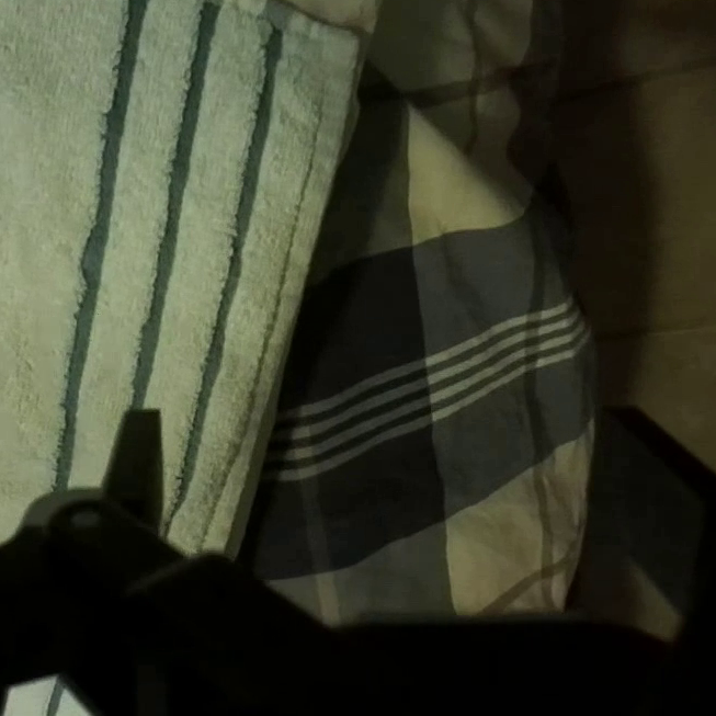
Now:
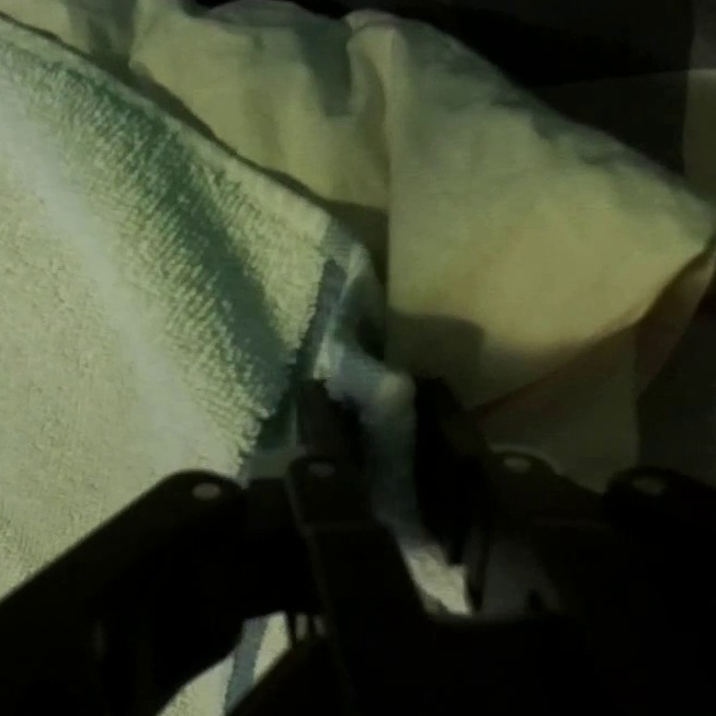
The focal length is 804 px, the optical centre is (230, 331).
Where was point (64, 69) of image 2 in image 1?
out of view
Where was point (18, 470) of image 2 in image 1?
out of view
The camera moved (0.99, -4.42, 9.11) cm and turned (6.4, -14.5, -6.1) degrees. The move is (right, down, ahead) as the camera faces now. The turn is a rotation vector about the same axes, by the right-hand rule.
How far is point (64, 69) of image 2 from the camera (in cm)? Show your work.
Match in image 1: out of view, so can't triangulate
Depth by eye ≈ 19.5 cm
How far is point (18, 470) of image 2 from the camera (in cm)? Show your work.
Match in image 1: out of view, so can't triangulate
Depth by eye ≈ 23.5 cm
